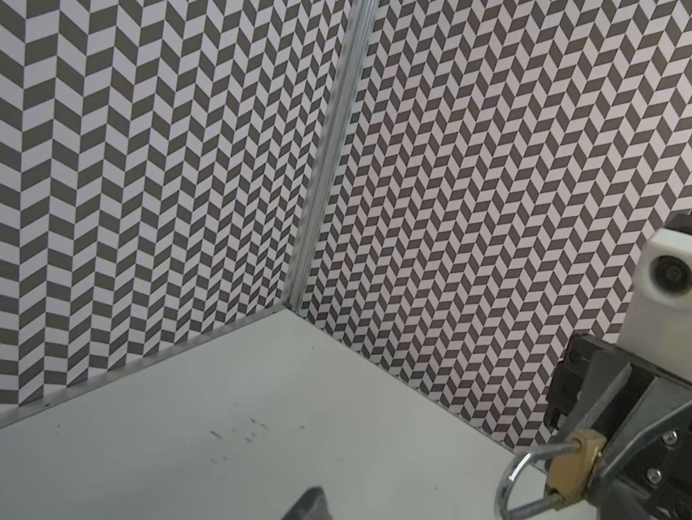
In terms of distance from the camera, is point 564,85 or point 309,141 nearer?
point 564,85

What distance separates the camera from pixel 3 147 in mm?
521

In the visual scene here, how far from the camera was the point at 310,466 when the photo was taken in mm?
624

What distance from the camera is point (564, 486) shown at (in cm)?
16.7

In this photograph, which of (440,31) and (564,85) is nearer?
(564,85)

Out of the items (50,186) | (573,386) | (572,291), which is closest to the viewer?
(573,386)

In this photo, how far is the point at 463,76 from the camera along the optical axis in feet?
2.360

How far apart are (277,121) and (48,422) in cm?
48.4

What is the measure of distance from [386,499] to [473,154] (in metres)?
0.536

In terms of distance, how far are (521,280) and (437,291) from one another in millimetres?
170

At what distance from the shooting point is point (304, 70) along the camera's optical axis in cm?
76.5

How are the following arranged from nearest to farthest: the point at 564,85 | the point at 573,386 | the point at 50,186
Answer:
the point at 573,386, the point at 50,186, the point at 564,85

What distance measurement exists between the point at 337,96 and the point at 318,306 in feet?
1.374

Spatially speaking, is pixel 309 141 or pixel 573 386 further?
pixel 309 141

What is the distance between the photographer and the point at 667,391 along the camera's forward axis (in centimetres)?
18.2

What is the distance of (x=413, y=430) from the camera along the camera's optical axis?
722 mm

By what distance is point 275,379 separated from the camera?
0.759 m

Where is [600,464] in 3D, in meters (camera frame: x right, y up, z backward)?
(0.110, -0.084, -0.165)

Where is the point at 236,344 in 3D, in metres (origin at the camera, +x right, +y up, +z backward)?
(-0.176, -0.142, -0.816)

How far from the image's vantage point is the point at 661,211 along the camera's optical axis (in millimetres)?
577

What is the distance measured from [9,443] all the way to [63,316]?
137 mm

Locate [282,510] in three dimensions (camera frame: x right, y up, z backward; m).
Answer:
(-0.071, -0.289, -0.560)

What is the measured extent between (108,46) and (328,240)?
1.601 feet
